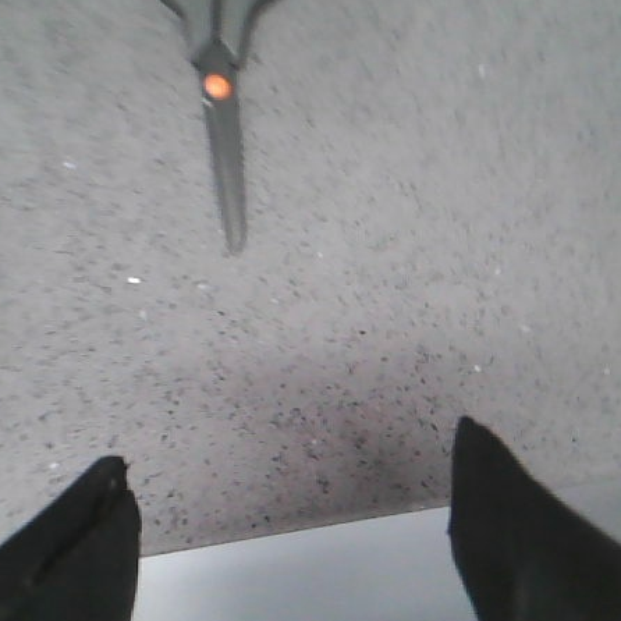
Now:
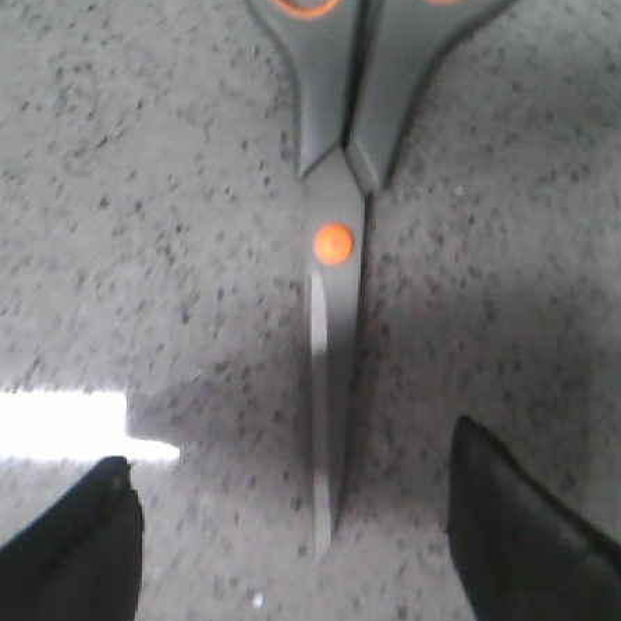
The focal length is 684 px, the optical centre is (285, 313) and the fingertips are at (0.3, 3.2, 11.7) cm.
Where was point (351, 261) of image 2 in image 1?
[231, 98]
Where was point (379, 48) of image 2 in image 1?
out of view
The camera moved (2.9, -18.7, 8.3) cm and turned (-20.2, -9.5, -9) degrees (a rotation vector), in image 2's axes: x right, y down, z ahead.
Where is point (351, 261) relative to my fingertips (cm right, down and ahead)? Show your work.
Match in image 1: (231, 98)
Lens distortion: small
Corrected for the turn = (231, 98) rotated by (20.2, 9.5, 9) degrees = (410, -214)
Disparity in y = -214 - 261 = -475 px
Pixels from centre = -214 - 313 = -527 px
Depth = (focal length × move down - pixels from centre × move ahead) / disparity = (684 × (-18.7) - (-527) × 8.3) / (-475) = (-12790.8 - (-4374.1)) / (-475) = -8416.7 / (-475) = 17.7 cm
Right of the camera = (x - centre x) × depth / focal length = (351 - 285) × 17.7 / 684 = 1.7 cm
Down from the camera = (y - centre y) × depth / focal length = (261 - 313) × 17.7 / 684 = -1.3 cm
From the fingertips = (right, down, depth) - fingertips = (1.7, -1.3, 17.7) - (0.3, 3.2, 11.7) = (1.4, -4.5, 6.0) cm
Between the fingers? no
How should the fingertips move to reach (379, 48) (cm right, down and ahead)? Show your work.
Match in image 1: out of view, so can't triangulate
Depth ≈ 17.2 cm
Right of the camera = (x - centre x) × depth / focal length = (379 - 285) × 17.2 / 684 = 2.4 cm
Down from the camera = (y - centre y) × depth / focal length = (48 - 313) × 17.2 / 684 = -6.7 cm
From the fingertips = (right, down, depth) - fingertips = (2.4, -6.7, 17.2) - (0.3, 3.2, 11.7) = (2.1, -9.9, 5.5) cm
Between the fingers? no
